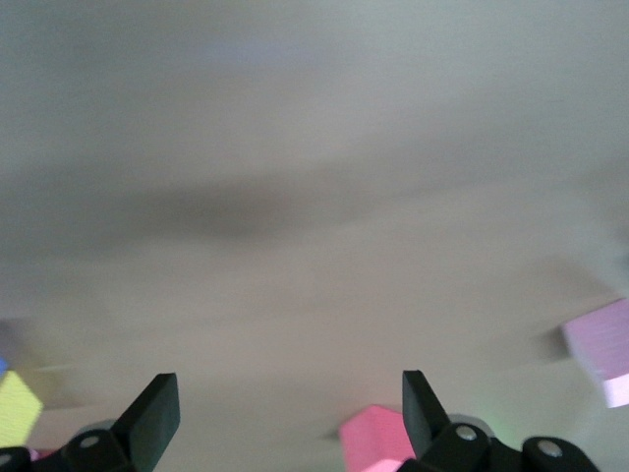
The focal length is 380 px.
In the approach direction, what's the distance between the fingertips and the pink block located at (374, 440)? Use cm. Approx. 21.6cm
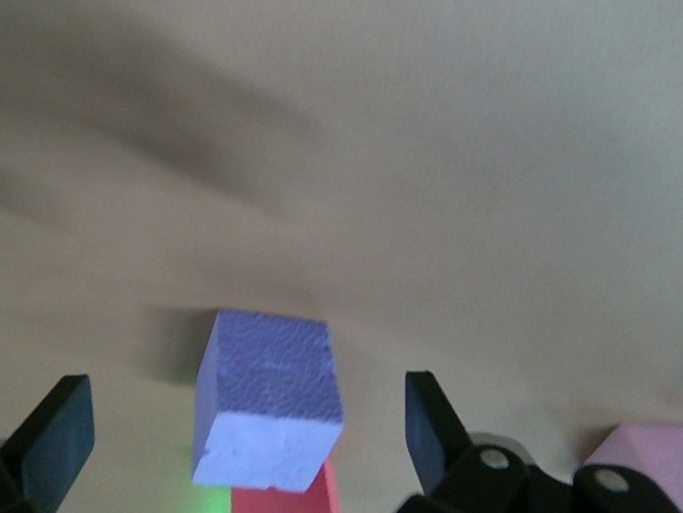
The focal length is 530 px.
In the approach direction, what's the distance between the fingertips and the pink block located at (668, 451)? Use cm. Approx. 17.3cm
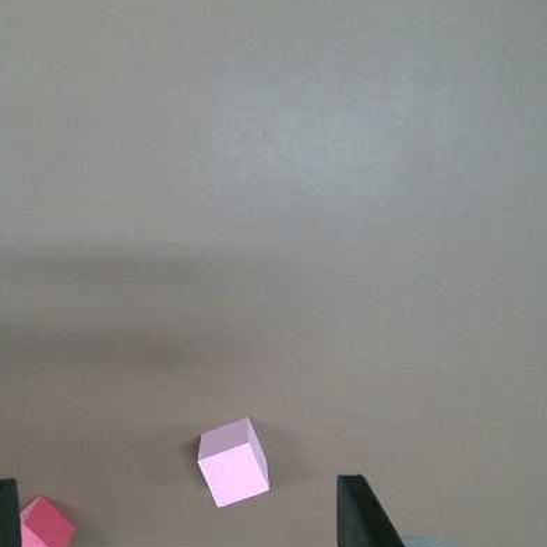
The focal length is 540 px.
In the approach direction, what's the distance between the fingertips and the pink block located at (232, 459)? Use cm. Approx. 38.9cm
